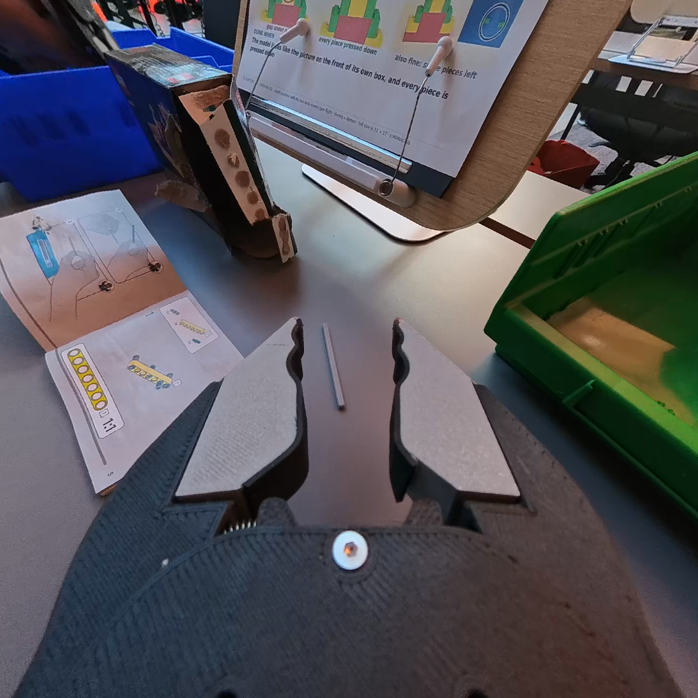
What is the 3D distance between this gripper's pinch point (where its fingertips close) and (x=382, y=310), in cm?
9.6

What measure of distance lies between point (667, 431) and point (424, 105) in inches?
9.55

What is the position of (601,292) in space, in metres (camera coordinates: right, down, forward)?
(0.224, -0.050, 0.260)

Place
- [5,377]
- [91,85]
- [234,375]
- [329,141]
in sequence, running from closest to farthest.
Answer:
[234,375] → [5,377] → [329,141] → [91,85]

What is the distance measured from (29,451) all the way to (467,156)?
1.072 ft

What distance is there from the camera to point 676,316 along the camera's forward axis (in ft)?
0.803

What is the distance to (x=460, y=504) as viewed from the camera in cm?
6.2

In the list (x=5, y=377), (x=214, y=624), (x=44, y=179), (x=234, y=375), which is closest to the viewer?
(x=214, y=624)

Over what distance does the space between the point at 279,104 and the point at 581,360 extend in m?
0.340

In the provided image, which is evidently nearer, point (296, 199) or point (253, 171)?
point (253, 171)

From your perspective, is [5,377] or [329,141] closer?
[5,377]

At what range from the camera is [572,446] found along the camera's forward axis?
0.584 ft

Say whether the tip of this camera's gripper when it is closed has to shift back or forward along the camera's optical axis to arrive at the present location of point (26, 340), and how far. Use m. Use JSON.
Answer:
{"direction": "forward", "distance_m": 0.061}

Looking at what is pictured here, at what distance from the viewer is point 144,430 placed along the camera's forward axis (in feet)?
0.572

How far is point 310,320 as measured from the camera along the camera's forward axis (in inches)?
9.22

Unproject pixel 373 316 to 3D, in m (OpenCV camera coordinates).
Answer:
(0.020, -0.027, 0.239)

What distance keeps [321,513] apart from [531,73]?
0.278 meters

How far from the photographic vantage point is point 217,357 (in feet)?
0.684

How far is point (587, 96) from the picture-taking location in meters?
1.193

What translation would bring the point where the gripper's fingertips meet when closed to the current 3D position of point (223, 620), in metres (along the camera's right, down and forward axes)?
(-0.018, 0.053, -0.111)

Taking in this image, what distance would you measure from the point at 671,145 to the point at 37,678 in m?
2.097

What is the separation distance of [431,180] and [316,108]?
0.455ft

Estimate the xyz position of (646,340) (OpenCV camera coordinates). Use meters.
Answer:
(0.232, -0.007, 0.228)

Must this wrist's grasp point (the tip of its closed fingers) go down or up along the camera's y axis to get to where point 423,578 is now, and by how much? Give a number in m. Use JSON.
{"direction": "down", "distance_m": 0.050}

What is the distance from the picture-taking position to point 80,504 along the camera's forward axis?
15.2 centimetres

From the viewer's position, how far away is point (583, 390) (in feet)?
0.500
